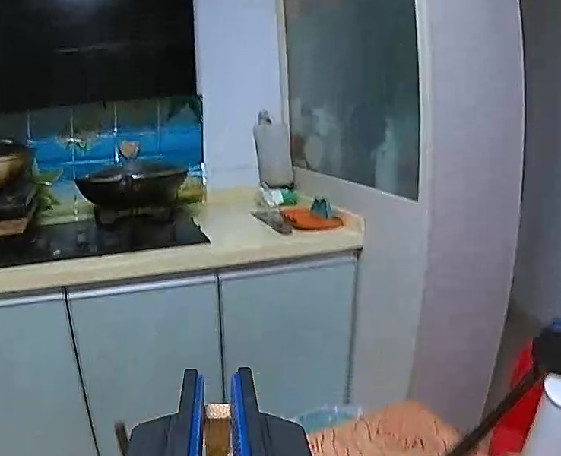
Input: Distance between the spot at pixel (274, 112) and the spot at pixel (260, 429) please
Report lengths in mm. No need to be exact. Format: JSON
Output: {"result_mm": 1617}
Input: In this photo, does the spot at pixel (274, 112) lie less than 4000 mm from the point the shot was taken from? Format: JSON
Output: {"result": true}
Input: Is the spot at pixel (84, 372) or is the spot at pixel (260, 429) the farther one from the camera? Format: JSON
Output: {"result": "spot at pixel (84, 372)"}
